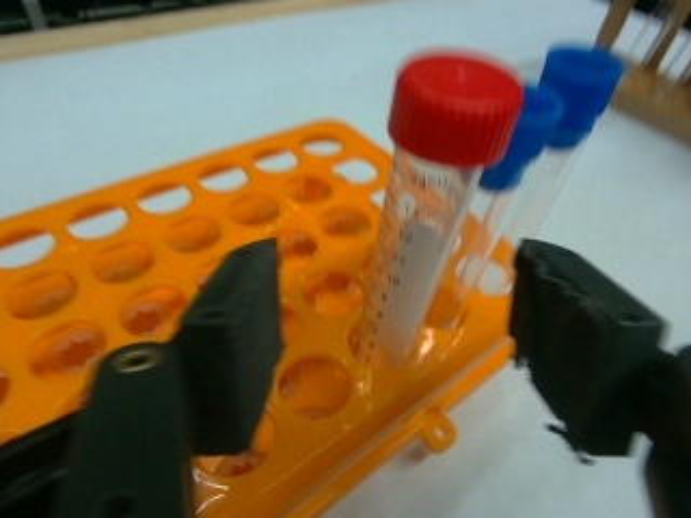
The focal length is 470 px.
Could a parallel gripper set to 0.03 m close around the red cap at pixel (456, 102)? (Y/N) Y
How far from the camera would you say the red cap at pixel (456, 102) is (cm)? It's 7.0 cm away.
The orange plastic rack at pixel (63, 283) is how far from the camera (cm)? 13.7 cm.
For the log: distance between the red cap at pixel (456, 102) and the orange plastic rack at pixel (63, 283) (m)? Straight line: 0.125 m.
